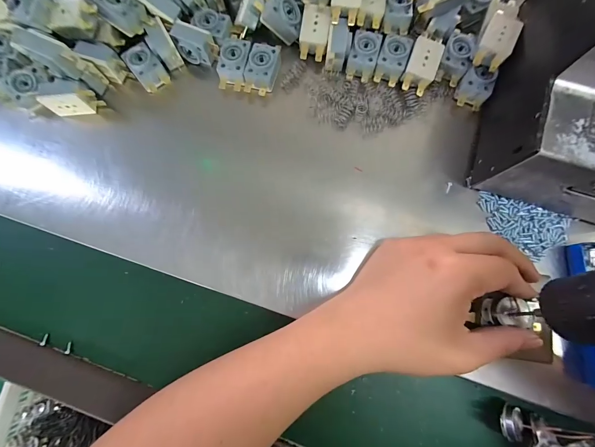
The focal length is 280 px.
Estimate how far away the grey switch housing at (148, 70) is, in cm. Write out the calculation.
Opposite edges: (131, 47), (161, 87)
True size: about 4.8 cm
Size in pixels = sqrt((161 - 131)^2 + (87 - 47)^2) = 50 px
Depth = focal length * true size / size in pixels = 280 * 4.8 / 50 = 26.9 cm
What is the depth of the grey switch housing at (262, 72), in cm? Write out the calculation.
Opposite edges: (275, 46), (260, 96)
True size: about 5.0 cm
Size in pixels = sqrt((275 - 260)^2 + (96 - 46)^2) = 52 px
Depth = focal length * true size / size in pixels = 280 * 5.0 / 52 = 26.9 cm
